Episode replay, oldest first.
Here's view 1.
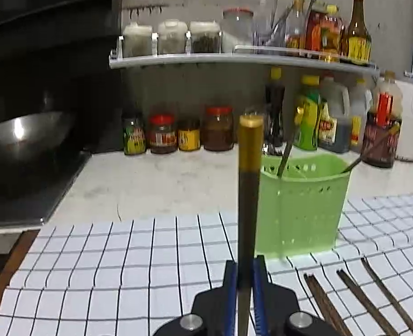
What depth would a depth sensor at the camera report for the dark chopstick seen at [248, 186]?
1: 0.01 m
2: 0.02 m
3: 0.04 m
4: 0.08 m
4
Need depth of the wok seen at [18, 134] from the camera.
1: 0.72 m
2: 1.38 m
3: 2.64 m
1
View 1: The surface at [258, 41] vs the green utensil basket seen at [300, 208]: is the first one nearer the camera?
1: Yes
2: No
2
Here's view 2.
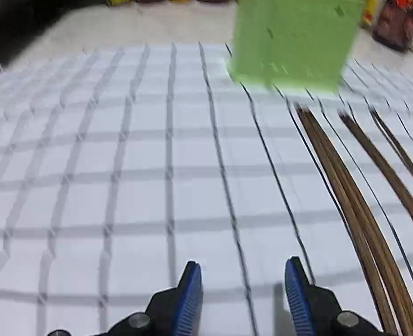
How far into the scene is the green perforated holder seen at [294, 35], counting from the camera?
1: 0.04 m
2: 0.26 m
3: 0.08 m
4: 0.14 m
2
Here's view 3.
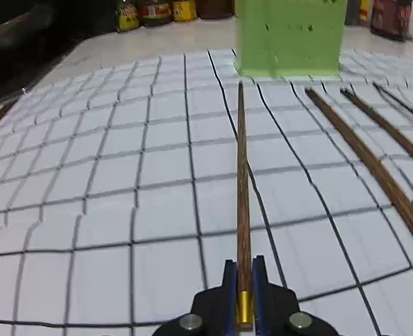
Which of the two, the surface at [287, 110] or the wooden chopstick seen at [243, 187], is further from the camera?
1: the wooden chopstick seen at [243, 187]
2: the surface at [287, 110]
2
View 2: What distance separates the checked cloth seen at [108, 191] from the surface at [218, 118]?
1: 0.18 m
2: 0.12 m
2
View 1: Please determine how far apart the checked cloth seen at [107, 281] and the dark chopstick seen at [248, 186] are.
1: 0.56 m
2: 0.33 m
2
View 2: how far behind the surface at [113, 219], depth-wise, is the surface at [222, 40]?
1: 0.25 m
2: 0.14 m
1
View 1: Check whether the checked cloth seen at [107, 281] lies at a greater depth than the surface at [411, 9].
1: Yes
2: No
2
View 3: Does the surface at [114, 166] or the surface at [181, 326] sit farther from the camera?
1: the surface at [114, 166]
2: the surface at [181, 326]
1
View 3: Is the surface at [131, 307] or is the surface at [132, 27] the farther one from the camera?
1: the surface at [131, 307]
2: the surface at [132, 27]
2
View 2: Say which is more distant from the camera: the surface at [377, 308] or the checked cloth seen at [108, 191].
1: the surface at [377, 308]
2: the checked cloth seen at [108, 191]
2
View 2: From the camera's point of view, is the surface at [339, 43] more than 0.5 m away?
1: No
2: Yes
1
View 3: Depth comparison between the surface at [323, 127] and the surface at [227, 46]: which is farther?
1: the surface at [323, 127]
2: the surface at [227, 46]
2
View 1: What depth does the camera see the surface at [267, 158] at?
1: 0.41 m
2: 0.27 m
1
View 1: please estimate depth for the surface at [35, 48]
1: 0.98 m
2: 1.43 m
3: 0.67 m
3
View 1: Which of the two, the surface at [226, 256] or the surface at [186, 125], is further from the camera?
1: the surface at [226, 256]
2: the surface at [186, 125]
2
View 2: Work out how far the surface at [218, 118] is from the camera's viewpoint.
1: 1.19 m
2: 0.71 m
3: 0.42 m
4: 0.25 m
4
